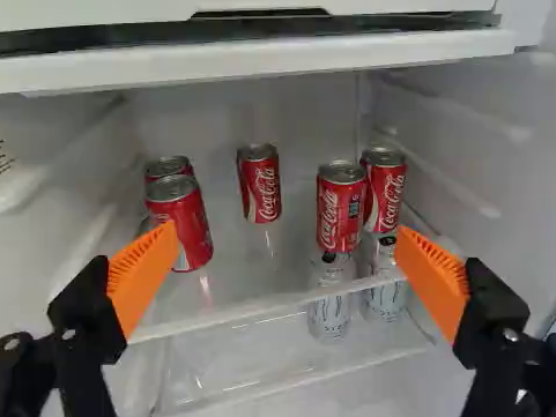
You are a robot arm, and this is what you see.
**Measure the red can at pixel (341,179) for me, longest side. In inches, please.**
4.3 in.

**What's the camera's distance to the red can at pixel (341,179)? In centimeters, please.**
29.9 cm.

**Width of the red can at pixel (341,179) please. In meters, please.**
0.050 m.

